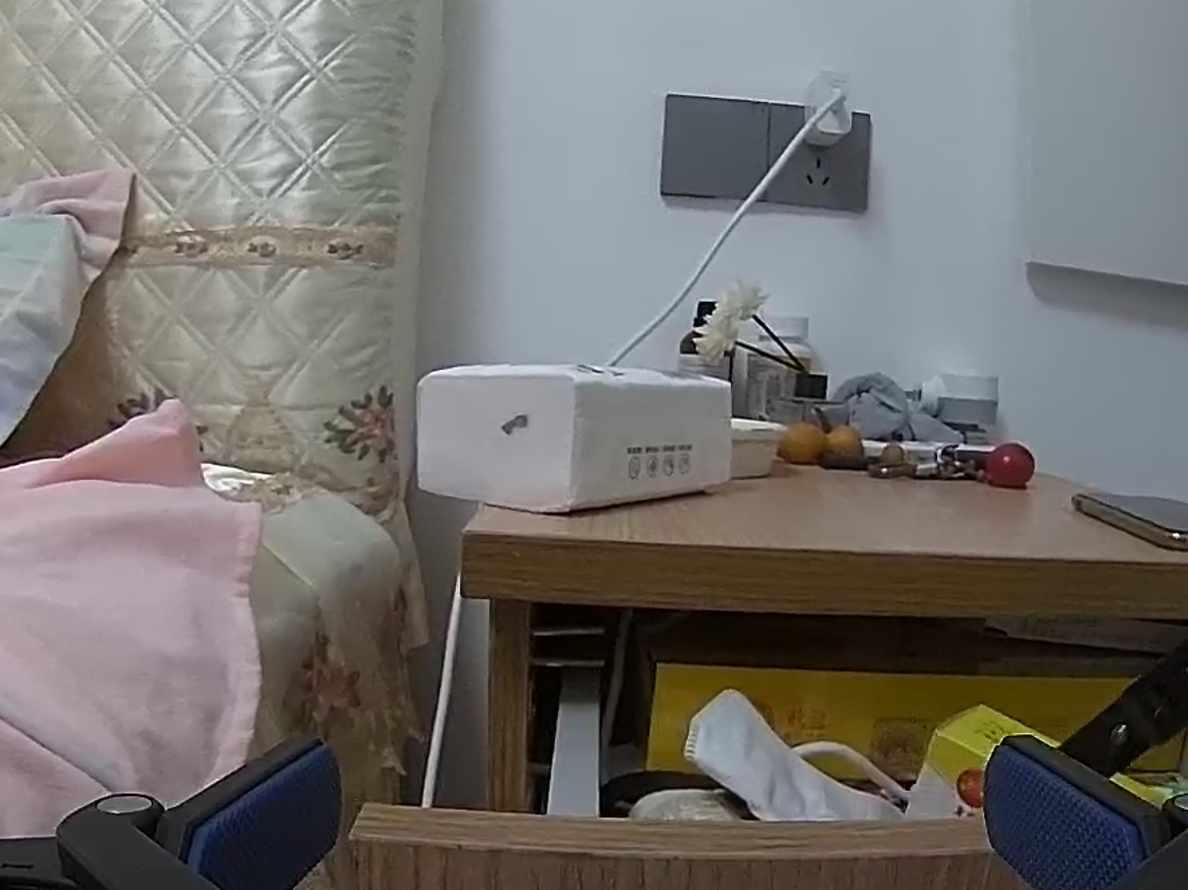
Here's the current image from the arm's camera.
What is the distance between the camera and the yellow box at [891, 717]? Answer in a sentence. The estimated depth of the yellow box at [891, 717] from the camera is 40.5 cm.
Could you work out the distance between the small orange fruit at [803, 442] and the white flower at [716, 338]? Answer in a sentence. The distance separating the small orange fruit at [803, 442] and the white flower at [716, 338] is roughly 10.6 cm.
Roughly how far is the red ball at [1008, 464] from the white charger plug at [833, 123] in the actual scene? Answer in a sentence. Taking depth into account, the red ball at [1008, 464] and the white charger plug at [833, 123] are 31.4 cm apart.
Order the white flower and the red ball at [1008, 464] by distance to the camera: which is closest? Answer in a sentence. The white flower and the red ball at [1008, 464] differ in depth, and the closer of them is the red ball.
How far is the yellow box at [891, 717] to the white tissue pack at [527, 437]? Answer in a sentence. The actual distance between the yellow box at [891, 717] and the white tissue pack at [527, 437] is close to 18.9 cm.
